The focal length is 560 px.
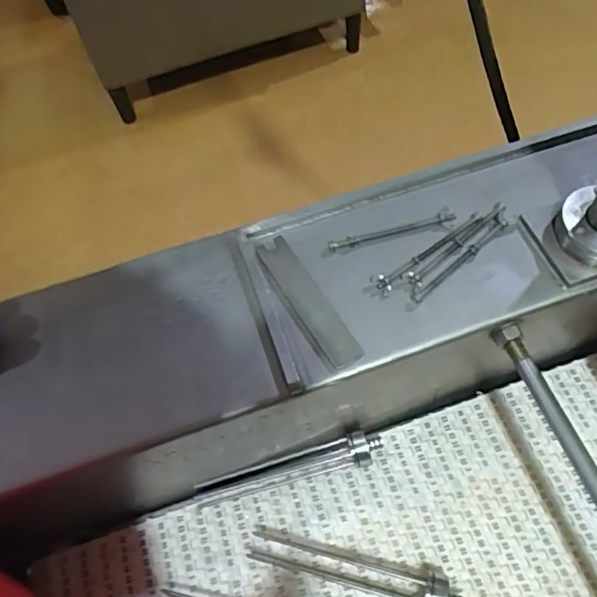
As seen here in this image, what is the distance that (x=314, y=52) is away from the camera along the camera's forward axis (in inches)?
92.84

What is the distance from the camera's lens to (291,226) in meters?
0.541

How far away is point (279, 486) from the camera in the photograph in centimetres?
57.3

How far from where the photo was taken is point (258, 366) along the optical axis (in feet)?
1.566

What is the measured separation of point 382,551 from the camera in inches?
21.12

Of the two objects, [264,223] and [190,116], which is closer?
[264,223]

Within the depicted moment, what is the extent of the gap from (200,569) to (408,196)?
41.9 cm

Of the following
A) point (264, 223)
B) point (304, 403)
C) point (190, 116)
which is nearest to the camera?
point (304, 403)

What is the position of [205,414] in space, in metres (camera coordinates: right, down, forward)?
(-0.076, 0.096, 0.460)

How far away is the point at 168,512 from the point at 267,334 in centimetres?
23.1

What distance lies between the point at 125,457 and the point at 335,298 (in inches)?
8.82

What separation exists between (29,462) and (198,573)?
0.200 meters

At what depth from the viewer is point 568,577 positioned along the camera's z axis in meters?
0.513

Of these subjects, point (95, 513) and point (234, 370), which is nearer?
point (234, 370)

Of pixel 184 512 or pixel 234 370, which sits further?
pixel 184 512

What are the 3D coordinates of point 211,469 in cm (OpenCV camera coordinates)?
(-8.6, 17.1, 55.5)

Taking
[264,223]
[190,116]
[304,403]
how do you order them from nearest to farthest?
1. [304,403]
2. [264,223]
3. [190,116]

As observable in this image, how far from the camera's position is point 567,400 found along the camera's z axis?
0.601 meters

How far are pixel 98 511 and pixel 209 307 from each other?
0.761 feet

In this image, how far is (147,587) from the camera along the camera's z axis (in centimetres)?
54.0

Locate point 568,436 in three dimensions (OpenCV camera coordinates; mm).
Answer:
(220, 112, 447)

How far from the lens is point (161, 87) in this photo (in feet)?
7.402

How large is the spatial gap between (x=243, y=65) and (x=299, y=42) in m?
0.254
